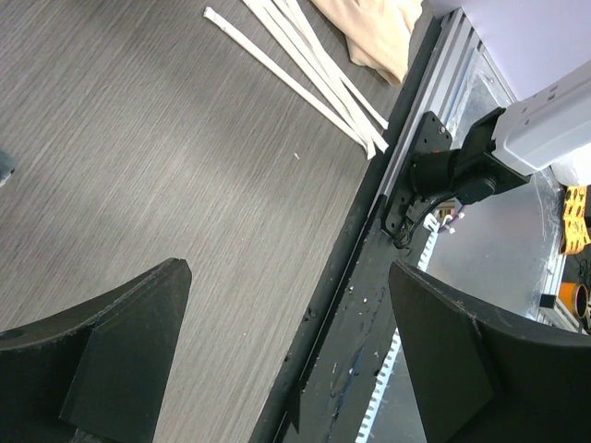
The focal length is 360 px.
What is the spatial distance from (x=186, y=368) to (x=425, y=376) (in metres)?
0.266

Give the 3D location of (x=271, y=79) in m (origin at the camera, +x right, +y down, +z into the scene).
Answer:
(-0.027, -0.150, 0.378)

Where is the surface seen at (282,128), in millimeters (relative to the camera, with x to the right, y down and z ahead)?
(-15, -101, 385)

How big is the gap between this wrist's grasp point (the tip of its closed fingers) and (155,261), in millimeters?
198

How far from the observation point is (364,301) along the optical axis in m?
0.450

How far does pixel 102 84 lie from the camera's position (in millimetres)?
287

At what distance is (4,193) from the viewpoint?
25.0 cm

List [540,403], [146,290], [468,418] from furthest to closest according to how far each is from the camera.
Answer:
[146,290], [468,418], [540,403]

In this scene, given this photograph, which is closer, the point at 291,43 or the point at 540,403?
the point at 540,403

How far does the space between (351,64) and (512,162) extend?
0.717 ft

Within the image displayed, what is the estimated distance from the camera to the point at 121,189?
0.964 ft

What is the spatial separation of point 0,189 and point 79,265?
0.240 feet

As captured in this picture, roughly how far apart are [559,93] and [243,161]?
289mm

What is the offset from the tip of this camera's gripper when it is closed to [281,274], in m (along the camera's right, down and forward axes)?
(-0.013, 0.035, 0.232)

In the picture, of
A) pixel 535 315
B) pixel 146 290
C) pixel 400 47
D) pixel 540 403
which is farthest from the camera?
pixel 535 315

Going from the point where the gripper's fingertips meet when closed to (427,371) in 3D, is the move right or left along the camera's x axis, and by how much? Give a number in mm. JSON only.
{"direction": "right", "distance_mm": 43}

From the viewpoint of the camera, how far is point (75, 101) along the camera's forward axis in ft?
0.905

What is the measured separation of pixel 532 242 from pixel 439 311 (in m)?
0.766

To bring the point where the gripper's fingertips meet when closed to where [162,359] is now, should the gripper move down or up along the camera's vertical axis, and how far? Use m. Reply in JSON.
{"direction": "down", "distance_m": 0.027}

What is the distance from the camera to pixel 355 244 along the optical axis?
0.470 metres

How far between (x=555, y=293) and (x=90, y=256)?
35.49 inches

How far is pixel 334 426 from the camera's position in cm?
41.8

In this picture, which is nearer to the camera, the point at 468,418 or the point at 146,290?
the point at 468,418

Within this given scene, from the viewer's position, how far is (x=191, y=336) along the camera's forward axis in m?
0.325

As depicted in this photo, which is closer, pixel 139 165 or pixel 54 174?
pixel 54 174

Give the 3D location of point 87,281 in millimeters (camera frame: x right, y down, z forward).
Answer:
(-162, 45, 278)

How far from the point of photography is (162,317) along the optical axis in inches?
4.68
